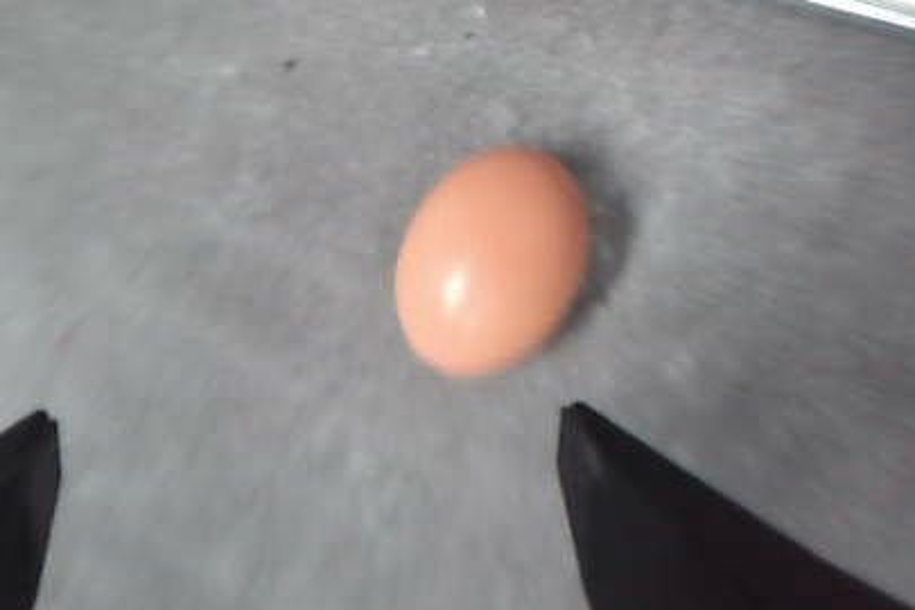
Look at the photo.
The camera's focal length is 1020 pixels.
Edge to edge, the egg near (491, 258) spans 4.5 centimeters.
